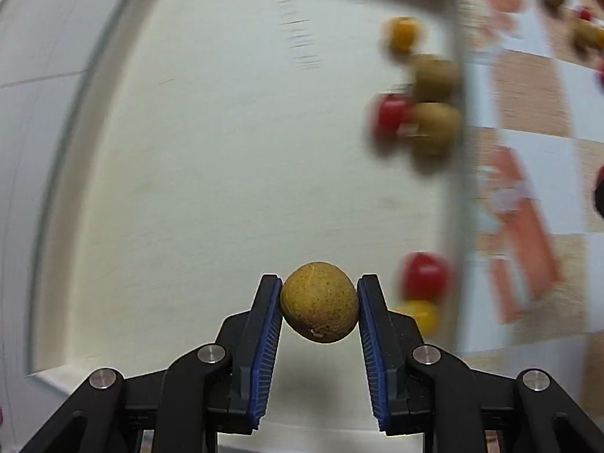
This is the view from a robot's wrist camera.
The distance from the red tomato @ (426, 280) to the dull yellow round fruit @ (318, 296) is 7.8 centimetres.
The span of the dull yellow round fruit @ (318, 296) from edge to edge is 2.6 centimetres.
